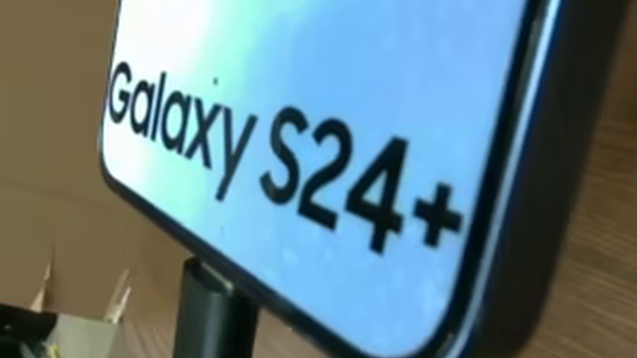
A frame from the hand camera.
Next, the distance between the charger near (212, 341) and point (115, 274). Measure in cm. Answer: 83.4
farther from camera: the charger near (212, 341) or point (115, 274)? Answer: point (115, 274)
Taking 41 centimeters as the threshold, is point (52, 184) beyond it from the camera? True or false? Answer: true
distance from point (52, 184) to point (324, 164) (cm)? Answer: 80.4
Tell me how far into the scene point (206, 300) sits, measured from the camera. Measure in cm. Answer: 8.0
